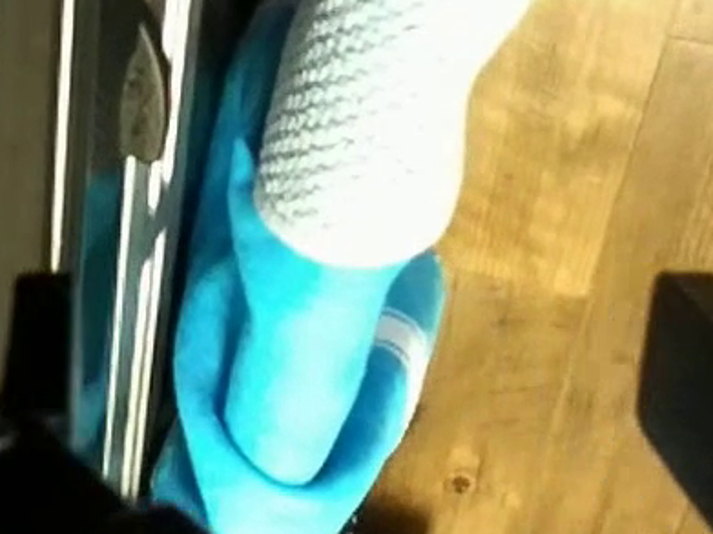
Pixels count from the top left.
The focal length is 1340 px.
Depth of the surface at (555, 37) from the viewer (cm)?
118.3
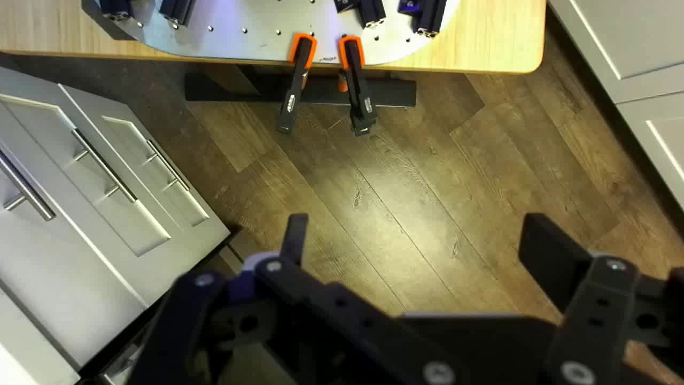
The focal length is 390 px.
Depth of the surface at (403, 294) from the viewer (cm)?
130.4
